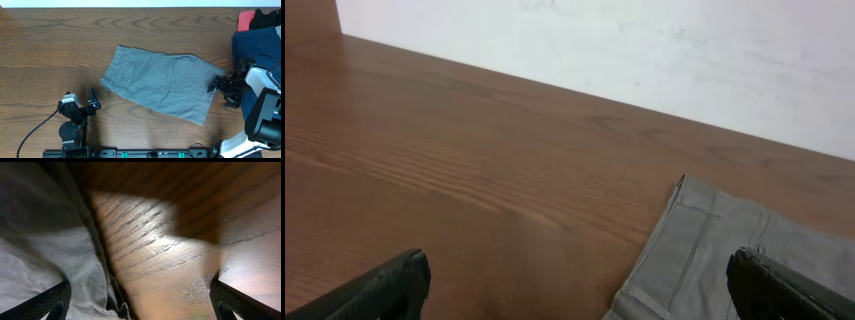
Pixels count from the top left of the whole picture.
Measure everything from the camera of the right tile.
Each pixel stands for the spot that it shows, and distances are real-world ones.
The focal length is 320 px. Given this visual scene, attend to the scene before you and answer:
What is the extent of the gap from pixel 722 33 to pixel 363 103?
1.790ft

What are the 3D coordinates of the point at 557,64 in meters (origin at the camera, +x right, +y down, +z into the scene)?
(-0.022, -0.174, 0.577)

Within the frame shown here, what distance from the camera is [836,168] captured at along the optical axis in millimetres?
545

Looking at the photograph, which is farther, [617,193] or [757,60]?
[757,60]

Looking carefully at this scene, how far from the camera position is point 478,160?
0.381m

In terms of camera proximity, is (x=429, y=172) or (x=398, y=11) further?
(x=398, y=11)

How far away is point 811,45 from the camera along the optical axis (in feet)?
1.609

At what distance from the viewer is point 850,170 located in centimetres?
54.8

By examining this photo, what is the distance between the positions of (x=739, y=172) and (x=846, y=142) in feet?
0.905

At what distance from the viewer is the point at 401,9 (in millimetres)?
572

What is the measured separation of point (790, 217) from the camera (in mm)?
402

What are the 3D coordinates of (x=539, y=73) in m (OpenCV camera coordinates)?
(-0.057, -0.161, 0.591)

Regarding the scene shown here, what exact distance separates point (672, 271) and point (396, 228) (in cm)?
25.1

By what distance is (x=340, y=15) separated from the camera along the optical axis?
0.598 meters

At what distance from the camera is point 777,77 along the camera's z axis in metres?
0.524

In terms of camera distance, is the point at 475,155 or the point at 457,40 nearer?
the point at 475,155

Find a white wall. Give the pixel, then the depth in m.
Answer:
(676, 35), 0.517 m

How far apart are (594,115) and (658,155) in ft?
0.427
